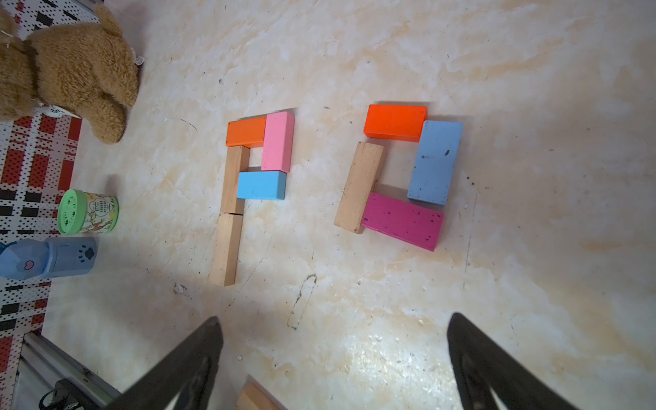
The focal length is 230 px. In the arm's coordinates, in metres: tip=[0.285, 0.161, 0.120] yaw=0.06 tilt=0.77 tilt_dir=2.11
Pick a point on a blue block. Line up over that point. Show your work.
Blue block: at (440, 133)
Where the gripper would land: (385, 291)
Offset right in the picture ≈ 0.052 m
Offset up in the picture ≈ 0.116 m
Picture right, in the arm's axes = (cos(yaw), sin(yaw)) = (cos(0.06), sin(0.06)) = (0.998, 0.060)
Picture up, in the arm's axes = (-sin(yaw), cos(yaw)) = (-0.060, 0.998)
Move = offset right · picture right + offset up · picture up = 0.052 · (0.998, 0.060) + 0.116 · (-0.060, 0.998) = (0.045, 0.119) m
New position = tip + move = (0.285, 0.161) + (0.045, 0.119) = (0.330, 0.280) m
Distance to move = √(0.045² + 0.119²) = 0.127 m
Lined up before moving (within 0.02 m)? 0.127 ≥ 0.02, so no
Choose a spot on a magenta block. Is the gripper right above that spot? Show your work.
Magenta block: at (408, 222)
Where the gripper would land: (385, 291)
Offset right in the picture ≈ 0.024 m
Offset up in the picture ≈ 0.053 m
Picture right, in the arm's axes = (cos(yaw), sin(yaw)) = (cos(0.06), sin(0.06)) = (0.998, 0.060)
Picture up, in the arm's axes = (-sin(yaw), cos(yaw)) = (-0.060, 0.998)
Move = offset right · picture right + offset up · picture up = 0.024 · (0.998, 0.060) + 0.053 · (-0.060, 0.998) = (0.021, 0.054) m
New position = tip + move = (0.285, 0.161) + (0.021, 0.054) = (0.306, 0.215) m
Distance to move = √(0.021² + 0.054²) = 0.058 m
Lined up (within 0.02 m)? 0.058 ≥ 0.02, so no
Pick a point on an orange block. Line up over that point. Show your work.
Orange block: at (393, 121)
Where the gripper would land: (385, 291)
Offset right in the picture ≈ 0.016 m
Offset up in the picture ≈ 0.133 m
Picture right, in the arm's axes = (cos(yaw), sin(yaw)) = (cos(0.06), sin(0.06)) = (0.998, 0.060)
Picture up, in the arm's axes = (-sin(yaw), cos(yaw)) = (-0.060, 0.998)
Move = offset right · picture right + offset up · picture up = 0.016 · (0.998, 0.060) + 0.133 · (-0.060, 0.998) = (0.008, 0.134) m
New position = tip + move = (0.285, 0.161) + (0.008, 0.134) = (0.293, 0.295) m
Distance to move = √(0.008² + 0.134²) = 0.134 m
Lined up before moving (within 0.02 m)? 0.134 ≥ 0.02, so no
